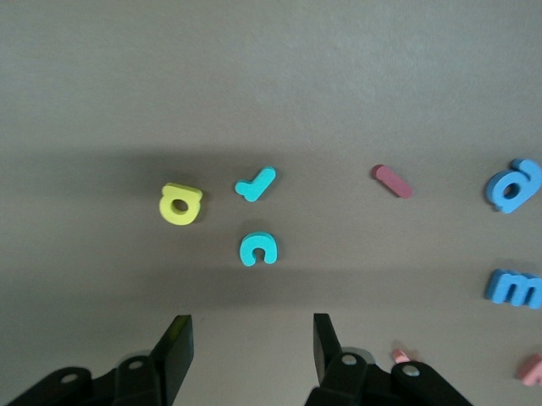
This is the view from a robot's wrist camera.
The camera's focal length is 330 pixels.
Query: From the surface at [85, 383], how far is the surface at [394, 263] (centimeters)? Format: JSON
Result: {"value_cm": 19.3}
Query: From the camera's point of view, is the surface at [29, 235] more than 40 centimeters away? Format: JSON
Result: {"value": false}
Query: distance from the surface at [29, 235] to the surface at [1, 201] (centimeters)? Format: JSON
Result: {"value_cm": 2.7}
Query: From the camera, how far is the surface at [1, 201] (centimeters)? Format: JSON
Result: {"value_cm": 21.5}
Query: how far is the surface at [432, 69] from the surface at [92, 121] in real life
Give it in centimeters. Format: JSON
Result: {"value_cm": 21.0}
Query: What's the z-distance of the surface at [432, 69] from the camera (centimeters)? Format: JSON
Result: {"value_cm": 19.6}
